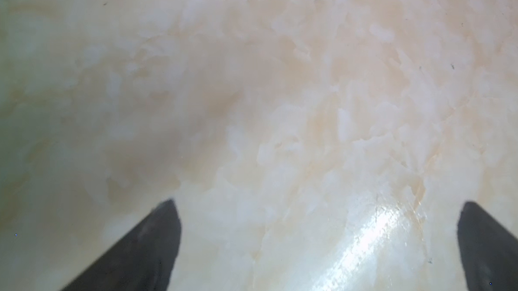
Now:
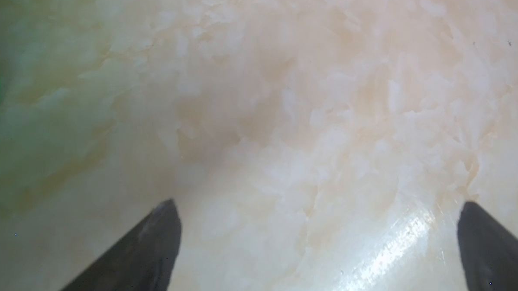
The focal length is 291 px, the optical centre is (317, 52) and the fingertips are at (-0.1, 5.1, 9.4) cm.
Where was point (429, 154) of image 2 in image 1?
[378, 182]
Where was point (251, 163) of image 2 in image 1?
[191, 208]
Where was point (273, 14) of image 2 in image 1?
[218, 45]
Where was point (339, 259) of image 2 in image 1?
out of view
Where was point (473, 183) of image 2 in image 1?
[419, 206]
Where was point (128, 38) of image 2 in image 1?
[49, 78]
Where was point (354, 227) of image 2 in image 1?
[304, 265]
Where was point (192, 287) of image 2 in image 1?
out of view
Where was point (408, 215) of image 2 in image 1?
[357, 245]
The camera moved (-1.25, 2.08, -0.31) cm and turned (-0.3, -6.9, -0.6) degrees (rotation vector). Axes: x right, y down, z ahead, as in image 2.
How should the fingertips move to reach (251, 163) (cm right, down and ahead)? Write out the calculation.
Same point in image 1: (191, 208)
Lens distortion: small
With the camera's turn undone = (191, 208) rotated by (0.3, 6.9, 0.6) degrees = (229, 198)
Parallax in y = 198 - 163 = 35 px
Pixels from centre = 198 - 52 = 146 px
Depth = (focal length * move down - pixels from centre * move ahead) / parallax = (291 * 2.08 - 146 * (-0.31)) / 35 = (605.28 - (-45.26)) / 35 = 650.54 / 35 = 18.6 cm
Right of the camera: about -4.2 cm
Down from the camera: about 6.6 cm
Offset = (right, down, depth) - fingertips = (-4.2, 6.6, 18.6) - (-0.1, 5.1, 9.4) = (-4.1, 1.5, 9.2) cm
Between the fingers? no
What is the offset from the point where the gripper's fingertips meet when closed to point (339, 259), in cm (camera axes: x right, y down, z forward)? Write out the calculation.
Same point in image 1: out of view, so can't triangulate
Estimated depth: about 19.2 cm
Right of the camera: about 1.5 cm
Down from the camera: about 12.8 cm
Offset = (right, down, depth) - fingertips = (1.5, 12.8, 19.2) - (-0.1, 5.1, 9.4) = (1.6, 7.7, 9.8) cm
Between the fingers? no
